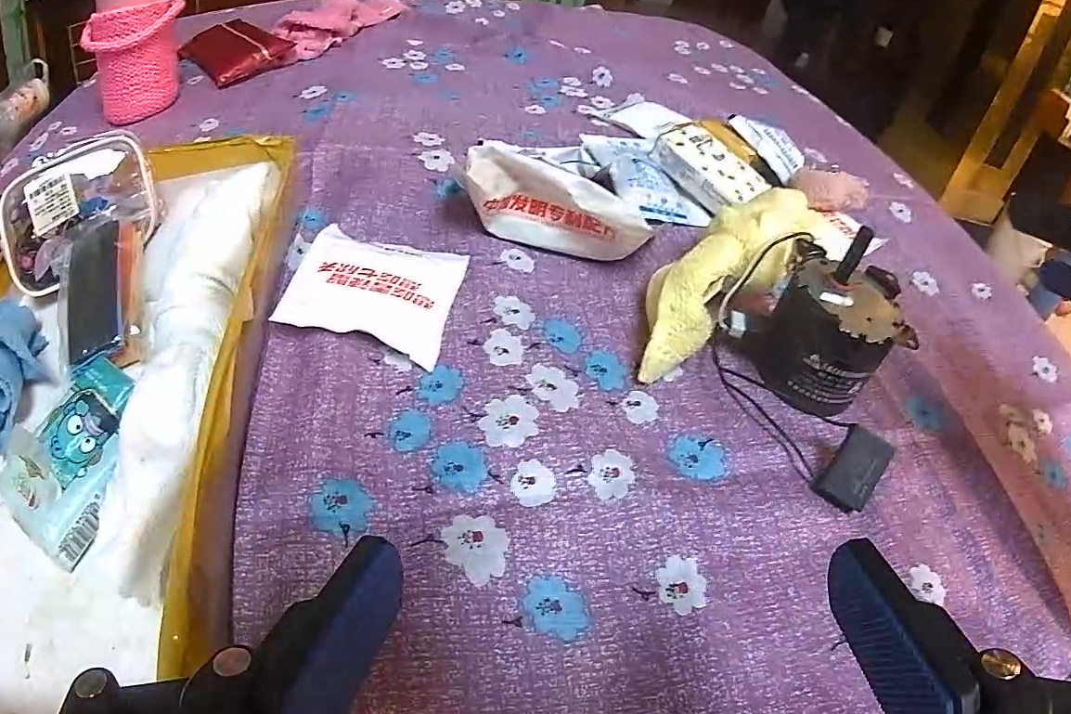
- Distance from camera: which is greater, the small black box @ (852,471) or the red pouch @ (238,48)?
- The red pouch.
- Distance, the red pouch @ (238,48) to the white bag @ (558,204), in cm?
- 41.9 centimeters.
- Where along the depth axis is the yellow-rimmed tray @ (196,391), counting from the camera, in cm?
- 15.5 centimeters.
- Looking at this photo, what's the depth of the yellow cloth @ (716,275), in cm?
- 25.4 centimeters.
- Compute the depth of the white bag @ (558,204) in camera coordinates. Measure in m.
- 0.274 meters.
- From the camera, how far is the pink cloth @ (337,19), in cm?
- 44.7 centimeters.
